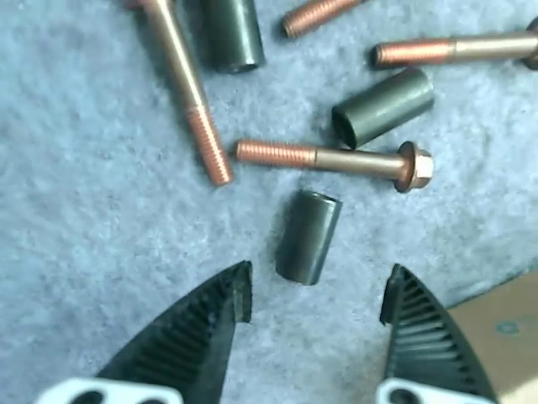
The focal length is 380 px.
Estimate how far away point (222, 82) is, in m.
0.14
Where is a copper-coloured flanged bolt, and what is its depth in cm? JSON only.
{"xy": [336, 156], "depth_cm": 14.3}
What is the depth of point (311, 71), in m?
0.14
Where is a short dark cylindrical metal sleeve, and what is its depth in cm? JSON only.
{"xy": [309, 236], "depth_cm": 14.2}
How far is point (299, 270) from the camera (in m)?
0.14
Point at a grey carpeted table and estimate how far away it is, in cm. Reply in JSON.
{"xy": [84, 210], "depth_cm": 14.0}
